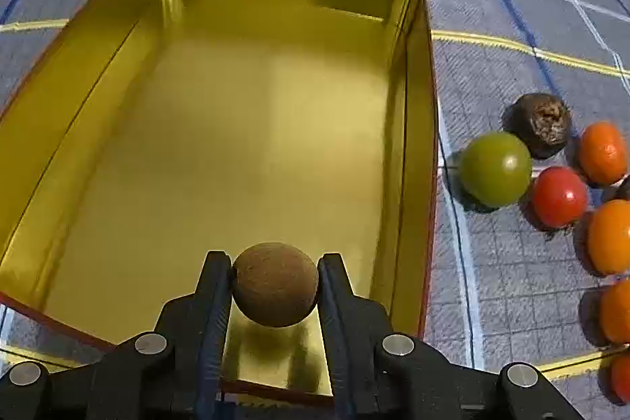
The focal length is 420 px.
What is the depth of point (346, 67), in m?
0.240
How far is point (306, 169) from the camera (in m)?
0.199
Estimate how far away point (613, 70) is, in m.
0.263
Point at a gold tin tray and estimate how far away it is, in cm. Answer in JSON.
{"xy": [237, 92], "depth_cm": 22.5}
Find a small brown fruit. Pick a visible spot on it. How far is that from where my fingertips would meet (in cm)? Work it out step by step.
Where the fingertips would meet: pixel (270, 264), depth ~ 13.1 cm
Small brown fruit: pixel (275, 285), depth ~ 10.6 cm
Forward = object depth - fingertip depth = 10.6 - 13.1 = -2.5 cm
Right of the fingertips ~ 0.2 cm
Down from the fingertips ~ -0.1 cm
Distance = sqrt(forward**2 + right**2 + down**2) = sqrt((-2.5)**2 + 0.2**2 + (-0.1)**2) = 2.5 cm
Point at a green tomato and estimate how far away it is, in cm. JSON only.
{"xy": [494, 166], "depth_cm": 16.9}
